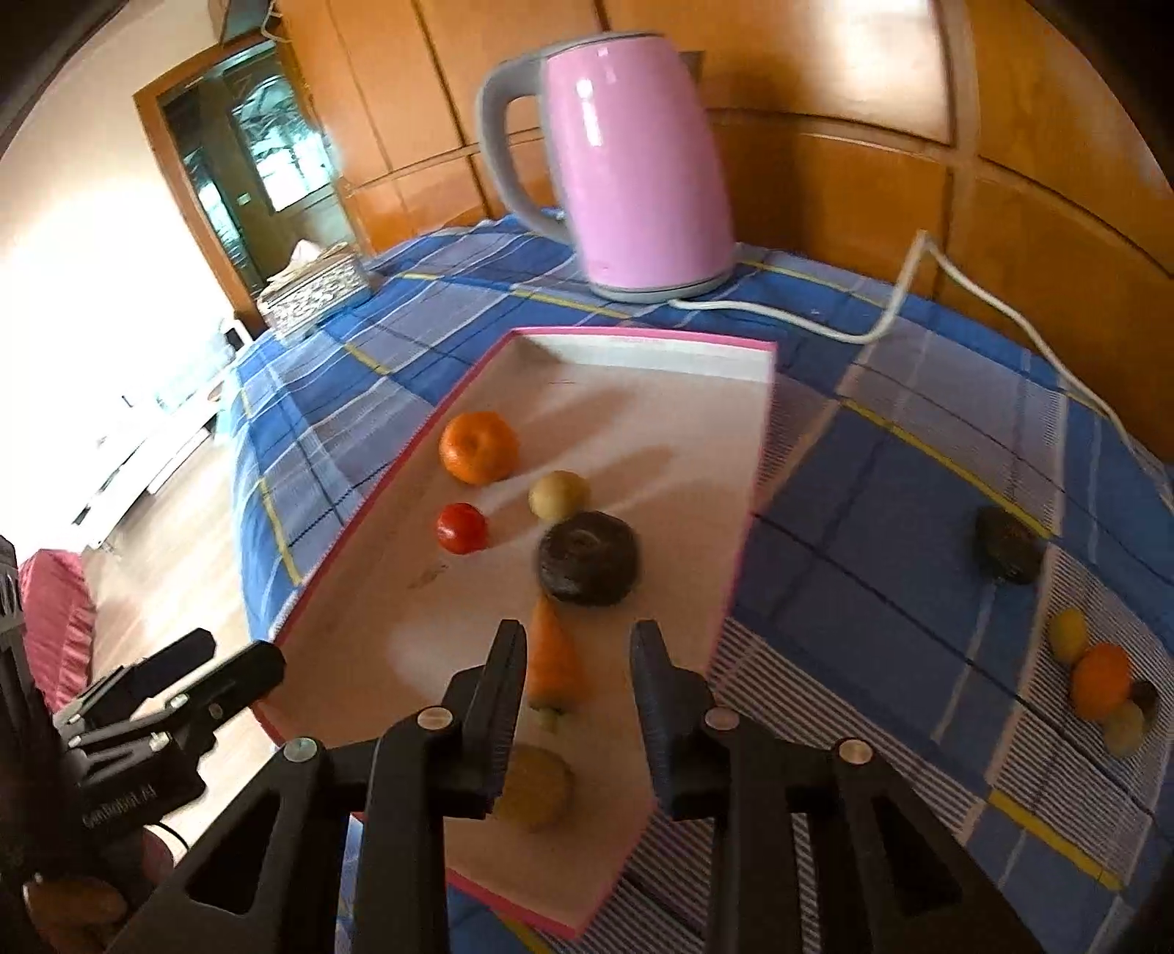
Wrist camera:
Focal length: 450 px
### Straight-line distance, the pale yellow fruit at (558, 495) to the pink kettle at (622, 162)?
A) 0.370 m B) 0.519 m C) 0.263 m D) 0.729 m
C

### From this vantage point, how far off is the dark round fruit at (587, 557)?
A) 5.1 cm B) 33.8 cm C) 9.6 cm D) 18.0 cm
D

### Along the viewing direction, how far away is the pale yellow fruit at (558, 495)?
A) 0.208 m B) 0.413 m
A

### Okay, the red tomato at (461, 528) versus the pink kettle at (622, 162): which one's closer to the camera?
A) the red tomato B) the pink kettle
A

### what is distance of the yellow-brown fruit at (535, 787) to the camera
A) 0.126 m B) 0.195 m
A

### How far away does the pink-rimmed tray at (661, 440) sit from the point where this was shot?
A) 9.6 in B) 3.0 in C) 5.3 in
A

